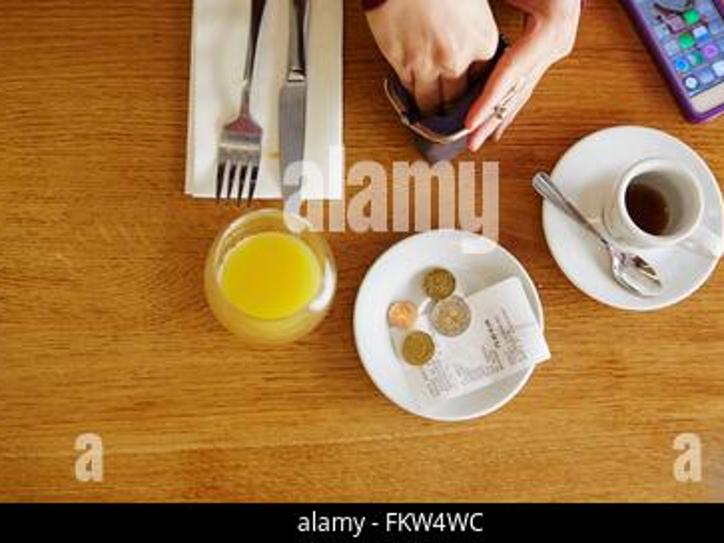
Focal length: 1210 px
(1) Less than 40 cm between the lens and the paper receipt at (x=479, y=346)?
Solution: no
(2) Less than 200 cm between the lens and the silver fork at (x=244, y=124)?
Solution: yes
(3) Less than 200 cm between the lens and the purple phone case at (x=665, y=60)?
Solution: yes
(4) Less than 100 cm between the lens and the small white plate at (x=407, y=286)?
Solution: yes
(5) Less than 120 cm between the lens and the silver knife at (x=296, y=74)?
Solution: yes
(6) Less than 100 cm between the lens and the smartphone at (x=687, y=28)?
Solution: yes
